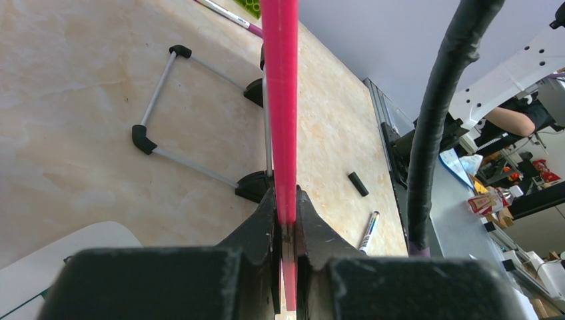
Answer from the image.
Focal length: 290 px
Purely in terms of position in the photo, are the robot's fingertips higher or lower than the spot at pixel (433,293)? higher
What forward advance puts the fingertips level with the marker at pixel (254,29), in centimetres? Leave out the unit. 40.6
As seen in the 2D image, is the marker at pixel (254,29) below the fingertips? no
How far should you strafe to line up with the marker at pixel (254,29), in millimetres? left 58
